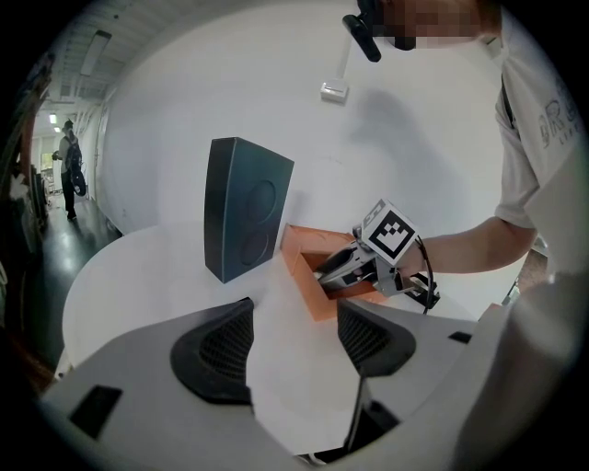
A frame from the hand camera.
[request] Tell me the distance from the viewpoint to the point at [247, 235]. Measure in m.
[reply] 0.243 m
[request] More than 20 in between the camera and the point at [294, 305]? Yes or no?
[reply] No
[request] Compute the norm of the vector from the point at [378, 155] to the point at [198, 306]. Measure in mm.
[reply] 639 mm
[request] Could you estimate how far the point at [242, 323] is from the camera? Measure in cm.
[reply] 7.2 cm
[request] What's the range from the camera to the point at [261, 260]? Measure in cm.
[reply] 31.9 cm
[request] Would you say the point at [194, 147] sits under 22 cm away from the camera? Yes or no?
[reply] No
